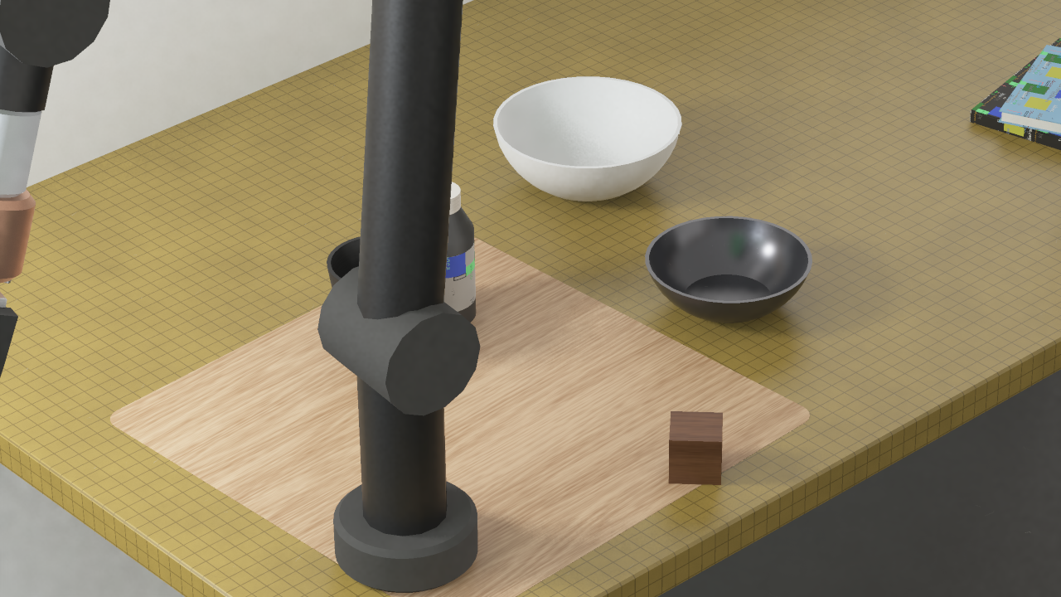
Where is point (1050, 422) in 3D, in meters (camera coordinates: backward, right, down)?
(-3.737, 0.539, 0.128)

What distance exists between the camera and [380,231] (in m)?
2.283

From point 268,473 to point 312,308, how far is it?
0.218 meters

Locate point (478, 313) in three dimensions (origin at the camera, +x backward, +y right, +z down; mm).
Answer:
(-2697, -39, 11)

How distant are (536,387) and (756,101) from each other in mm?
462

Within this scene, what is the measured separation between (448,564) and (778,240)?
0.462m

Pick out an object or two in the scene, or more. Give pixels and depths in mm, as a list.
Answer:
- bowl [728, 267]: 2734 mm

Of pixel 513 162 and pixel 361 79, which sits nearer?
pixel 513 162

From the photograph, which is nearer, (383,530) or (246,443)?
(383,530)

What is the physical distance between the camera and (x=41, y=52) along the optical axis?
81.34 inches

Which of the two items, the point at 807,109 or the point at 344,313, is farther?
the point at 807,109

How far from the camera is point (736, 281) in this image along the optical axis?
272.4 cm

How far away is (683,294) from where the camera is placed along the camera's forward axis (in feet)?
8.674

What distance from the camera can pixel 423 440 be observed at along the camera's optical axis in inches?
93.01

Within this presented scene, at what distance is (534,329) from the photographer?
267.7 centimetres

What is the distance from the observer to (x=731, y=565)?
353.1 cm

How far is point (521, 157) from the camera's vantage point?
2.793m

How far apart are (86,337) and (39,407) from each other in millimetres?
97
